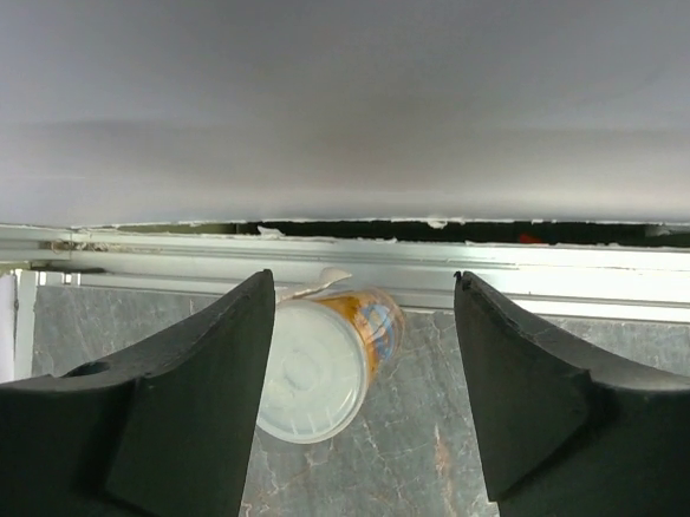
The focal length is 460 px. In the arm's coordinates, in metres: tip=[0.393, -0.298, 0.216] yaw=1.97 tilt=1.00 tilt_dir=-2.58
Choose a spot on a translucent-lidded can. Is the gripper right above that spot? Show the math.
Translucent-lidded can: at (333, 340)
Where the gripper would land: (433, 281)
Offset right in the picture ~ -0.028 m
Offset up in the picture ~ -0.025 m
Picture right, in the arm's axes = (cos(yaw), sin(yaw)) = (cos(1.97), sin(1.97)) = (-0.389, 0.921)
Picture up, in the arm's axes = (-sin(yaw), cos(yaw)) = (-0.921, -0.389)
Move = offset right * picture right + offset up * picture up = -0.028 * (-0.389, 0.921) + (-0.025) * (-0.921, -0.389) = (0.034, -0.016) m
Goal = tip + move = (0.393, -0.298) + (0.034, -0.016) = (0.427, -0.314) m
Distance to move = sqrt(0.034**2 + (-0.016)**2) = 0.038 m
Lined up (within 0.02 m)? 0.038 >= 0.02, so no
